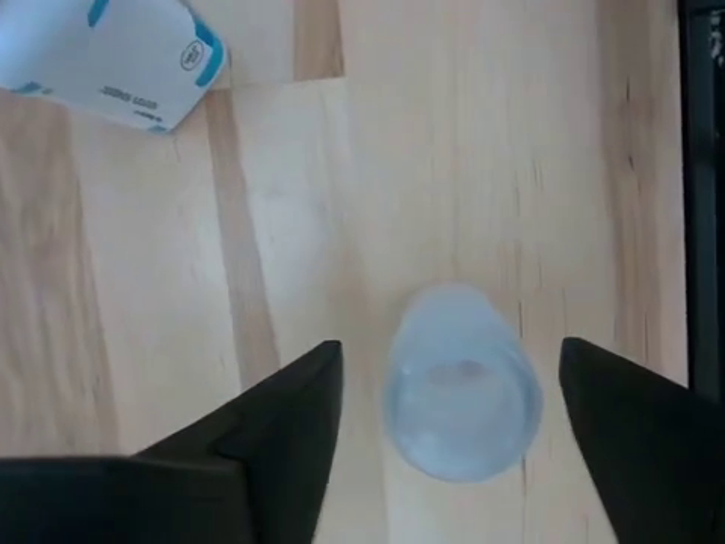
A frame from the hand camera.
Estimate depth: the white blue-labelled bottle at pixel (100, 61). Write numbers in words.
Answer:
eleven centimetres
Estimate depth: the point at (55, 316). Write numbers in words.
Answer:
seventeen centimetres
Estimate depth: the point at (151, 231). Write numbers in words.
Answer:
sixteen centimetres
Estimate depth: the point at (52, 112). Write numbers in words.
Answer:
sixteen centimetres
Estimate depth: the point at (376, 171). Write numbers in words.
Answer:
fifteen centimetres
Estimate depth: the point at (621, 363). Write numbers in words.
Answer:
nine centimetres
How far off is the point at (233, 43) from whoever took this picture? Write numbers in words.
Answer:
fifteen centimetres
What's the spatial distance between the white blue-labelled bottle at pixel (100, 61) and the point at (233, 43)? Write numbers in words.
Answer:
five centimetres
